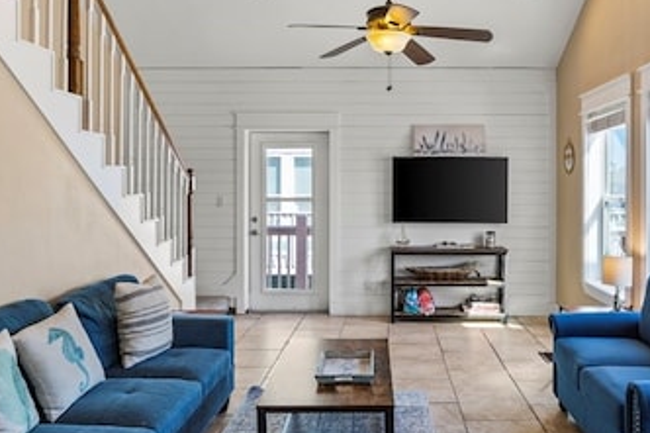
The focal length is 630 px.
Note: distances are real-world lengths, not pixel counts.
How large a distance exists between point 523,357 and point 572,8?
127 inches

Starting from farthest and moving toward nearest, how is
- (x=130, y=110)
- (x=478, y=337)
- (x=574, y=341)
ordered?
(x=478, y=337) → (x=130, y=110) → (x=574, y=341)

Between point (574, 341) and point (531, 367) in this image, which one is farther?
point (531, 367)

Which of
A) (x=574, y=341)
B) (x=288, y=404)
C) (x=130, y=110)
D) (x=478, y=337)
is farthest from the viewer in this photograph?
(x=478, y=337)

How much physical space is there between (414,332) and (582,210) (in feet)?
6.50

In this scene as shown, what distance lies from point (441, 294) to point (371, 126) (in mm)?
1975

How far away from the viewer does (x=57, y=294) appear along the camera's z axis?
12.1ft

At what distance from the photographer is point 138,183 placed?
15.7 feet

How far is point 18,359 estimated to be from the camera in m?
2.80

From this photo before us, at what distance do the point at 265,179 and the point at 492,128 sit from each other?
8.35 ft

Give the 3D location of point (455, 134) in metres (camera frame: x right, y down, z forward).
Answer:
(1.41, -0.89, 6.65)

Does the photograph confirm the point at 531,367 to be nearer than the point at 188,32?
Yes

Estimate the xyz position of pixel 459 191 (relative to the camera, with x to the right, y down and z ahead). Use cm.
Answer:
(143, -28, 656)

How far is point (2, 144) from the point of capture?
3154 mm

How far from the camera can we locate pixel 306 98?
6815 millimetres

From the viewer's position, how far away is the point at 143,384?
10.4 ft

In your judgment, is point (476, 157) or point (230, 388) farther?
point (476, 157)

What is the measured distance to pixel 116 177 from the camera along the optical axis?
422 centimetres

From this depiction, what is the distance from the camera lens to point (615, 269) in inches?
173

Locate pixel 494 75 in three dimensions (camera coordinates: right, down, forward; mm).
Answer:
(1831, -1519, 6575)

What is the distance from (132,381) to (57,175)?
1221mm

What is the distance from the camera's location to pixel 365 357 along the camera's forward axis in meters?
3.43

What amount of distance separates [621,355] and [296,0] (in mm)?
4163
